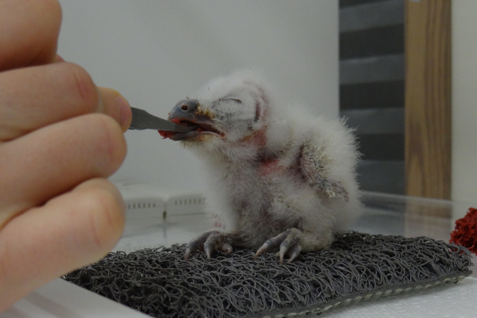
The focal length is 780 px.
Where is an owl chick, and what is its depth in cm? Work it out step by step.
Position in the image: (268, 169)
Endpoints: (199, 93), (332, 239)
Apparent span = sqrt((332 - 199)**2 + (239 - 93)**2) = 197 px
True span ~ 8.5 cm
Depth = focal length * true span / apparent span = 780 * 8.5 / 197 = 33.7 cm
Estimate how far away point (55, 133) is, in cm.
23.6
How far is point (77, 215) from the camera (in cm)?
22.5
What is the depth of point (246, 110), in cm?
32.5
